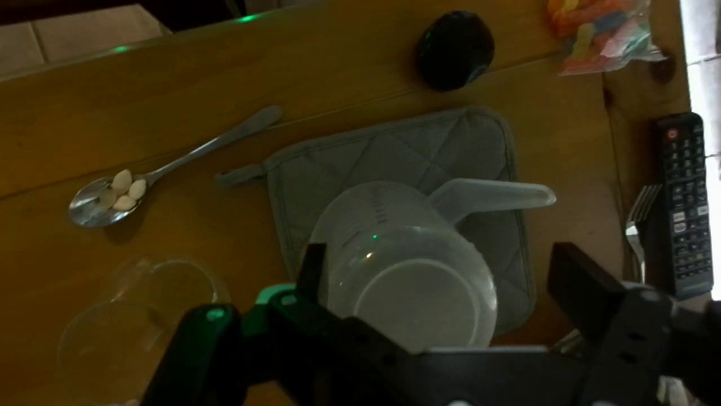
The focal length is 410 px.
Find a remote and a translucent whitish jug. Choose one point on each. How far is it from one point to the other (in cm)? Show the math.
Remote: at (679, 127), depth: about 35.0 cm
Translucent whitish jug: at (406, 278), depth: about 22.8 cm
Offset across the image: about 26.5 cm
Depth offset = 35.0 - 22.8 = 12.2 cm
Straight-line distance = sqrt(offset across the image^2 + depth offset^2) = sqrt(26.5^2 + 12.2^2) = 29.2 cm
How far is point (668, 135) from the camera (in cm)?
35.0
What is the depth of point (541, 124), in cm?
35.8
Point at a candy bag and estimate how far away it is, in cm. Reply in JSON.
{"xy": [601, 27], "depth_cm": 33.0}
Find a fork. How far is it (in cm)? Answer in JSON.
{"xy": [649, 192], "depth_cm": 36.3}
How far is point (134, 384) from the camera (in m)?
0.349
